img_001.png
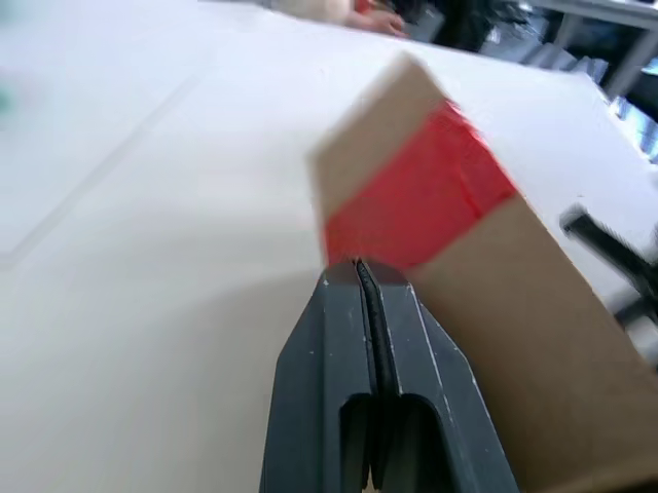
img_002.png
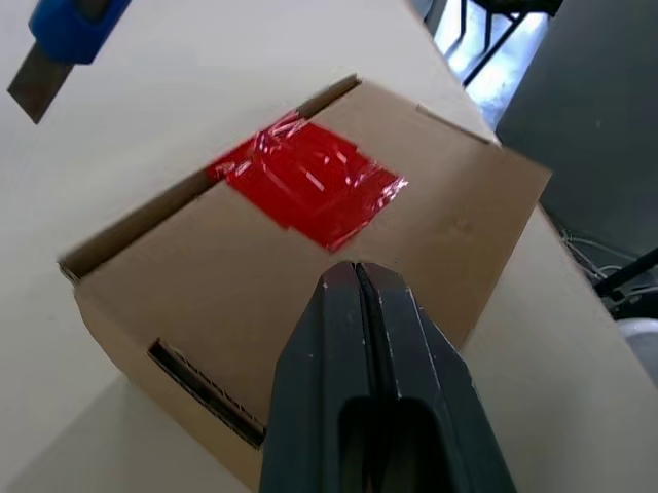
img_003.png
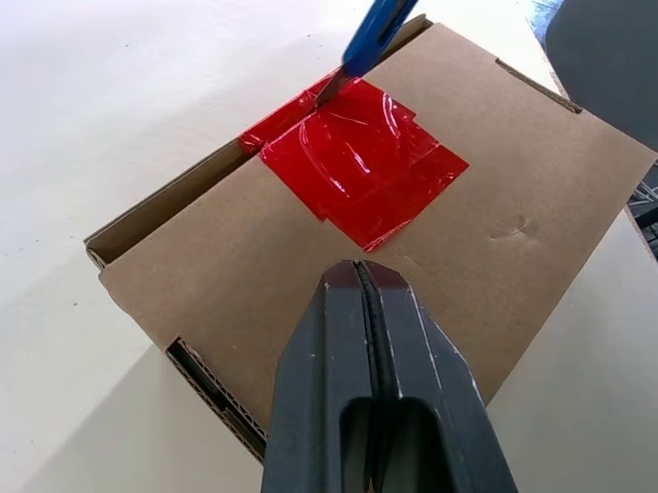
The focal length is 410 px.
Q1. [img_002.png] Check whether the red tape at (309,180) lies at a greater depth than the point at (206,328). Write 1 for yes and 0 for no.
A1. 1

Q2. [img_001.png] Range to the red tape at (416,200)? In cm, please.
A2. 10.8 centimetres

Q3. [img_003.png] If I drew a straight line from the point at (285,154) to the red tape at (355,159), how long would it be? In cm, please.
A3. 2.2 centimetres

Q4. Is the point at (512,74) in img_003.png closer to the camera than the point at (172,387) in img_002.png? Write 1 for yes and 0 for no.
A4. 0

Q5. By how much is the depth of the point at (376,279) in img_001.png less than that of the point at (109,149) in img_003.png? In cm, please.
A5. 11.4 centimetres

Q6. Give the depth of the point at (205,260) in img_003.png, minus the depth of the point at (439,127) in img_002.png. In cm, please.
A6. -6.1 centimetres

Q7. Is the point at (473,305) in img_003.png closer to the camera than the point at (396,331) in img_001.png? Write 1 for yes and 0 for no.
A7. 0

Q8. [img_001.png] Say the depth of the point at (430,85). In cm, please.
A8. 12.1 centimetres

